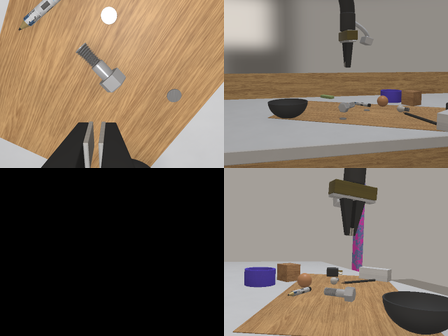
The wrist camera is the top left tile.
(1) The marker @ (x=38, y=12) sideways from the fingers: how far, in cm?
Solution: 9.1cm to the left
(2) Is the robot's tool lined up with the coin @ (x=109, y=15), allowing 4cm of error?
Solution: No
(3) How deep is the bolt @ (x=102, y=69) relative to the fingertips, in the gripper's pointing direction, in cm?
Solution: 13.0cm
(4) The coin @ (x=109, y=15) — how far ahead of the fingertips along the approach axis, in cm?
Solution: 15.3cm
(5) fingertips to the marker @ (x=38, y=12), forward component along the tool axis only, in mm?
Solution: 146mm
